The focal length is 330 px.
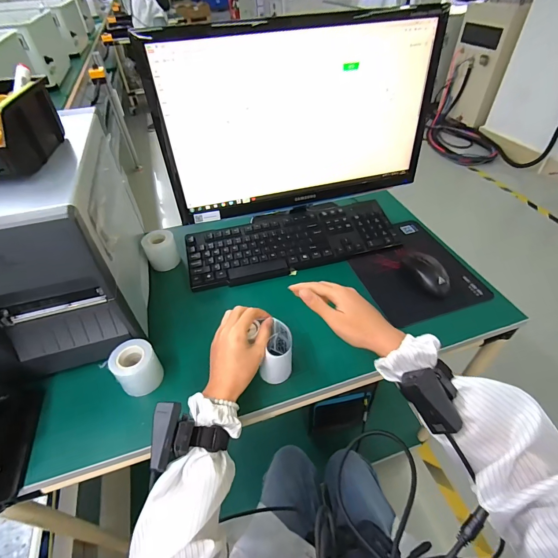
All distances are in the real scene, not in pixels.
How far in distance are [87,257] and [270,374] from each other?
0.276 metres

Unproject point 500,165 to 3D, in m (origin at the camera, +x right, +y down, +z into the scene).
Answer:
(1.489, -0.764, 2.184)

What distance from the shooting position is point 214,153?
1.902 feet

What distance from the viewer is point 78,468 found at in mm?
498

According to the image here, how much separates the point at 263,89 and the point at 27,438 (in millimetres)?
624

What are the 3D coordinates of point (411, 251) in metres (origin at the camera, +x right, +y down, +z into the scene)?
(0.270, -0.055, 0.664)

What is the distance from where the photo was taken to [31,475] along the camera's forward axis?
422 millimetres

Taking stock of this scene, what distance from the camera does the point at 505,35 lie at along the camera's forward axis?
1.967 meters

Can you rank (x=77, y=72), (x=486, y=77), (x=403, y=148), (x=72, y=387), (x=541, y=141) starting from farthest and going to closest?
(x=486, y=77) → (x=541, y=141) → (x=77, y=72) → (x=403, y=148) → (x=72, y=387)

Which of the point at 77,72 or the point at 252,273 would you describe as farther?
the point at 77,72

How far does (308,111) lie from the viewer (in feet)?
1.901

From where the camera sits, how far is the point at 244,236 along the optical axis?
2.247ft

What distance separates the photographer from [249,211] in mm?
668

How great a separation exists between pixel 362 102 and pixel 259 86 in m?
0.195

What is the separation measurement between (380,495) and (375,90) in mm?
757

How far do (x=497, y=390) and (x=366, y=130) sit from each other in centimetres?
49.8

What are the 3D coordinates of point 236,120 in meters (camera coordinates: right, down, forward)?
(-0.072, -0.271, 0.556)

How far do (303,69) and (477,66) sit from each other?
2.373 meters

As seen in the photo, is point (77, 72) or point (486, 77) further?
point (486, 77)

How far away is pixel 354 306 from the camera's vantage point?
0.410m

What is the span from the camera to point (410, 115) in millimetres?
626

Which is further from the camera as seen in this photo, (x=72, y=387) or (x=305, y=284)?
(x=72, y=387)

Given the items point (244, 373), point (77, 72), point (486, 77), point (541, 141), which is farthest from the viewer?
point (486, 77)
